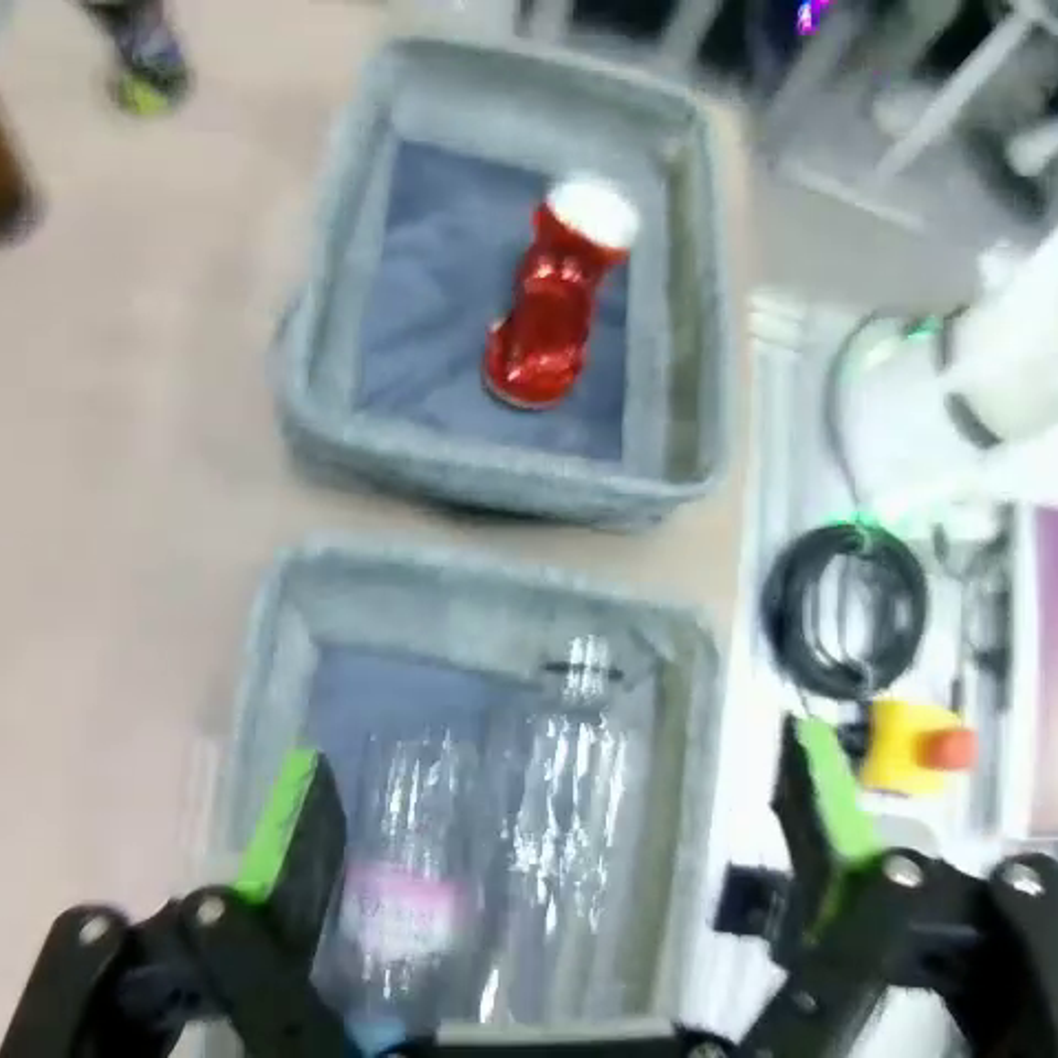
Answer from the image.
To fit around the red can seen at (587, 221), the fingers should spread 4.3 centimeters.
